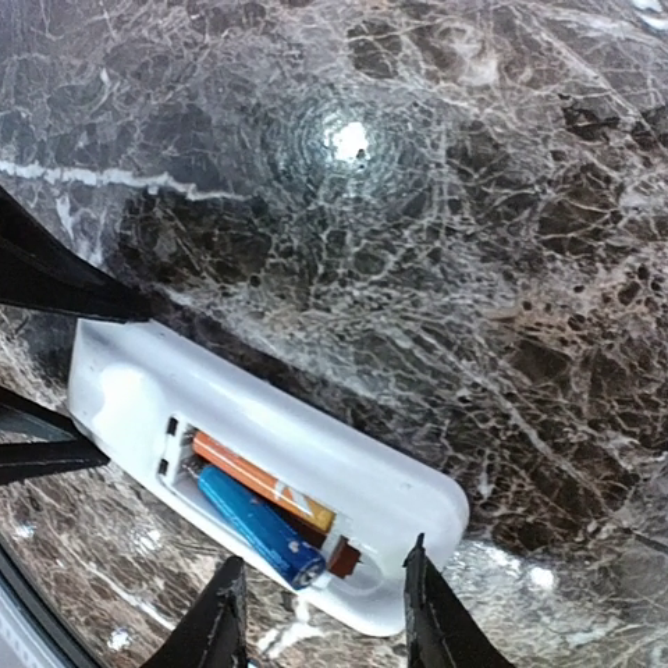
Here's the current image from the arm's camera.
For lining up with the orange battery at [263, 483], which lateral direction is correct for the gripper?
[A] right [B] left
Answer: [B]
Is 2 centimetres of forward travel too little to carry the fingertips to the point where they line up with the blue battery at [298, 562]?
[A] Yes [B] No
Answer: [B]
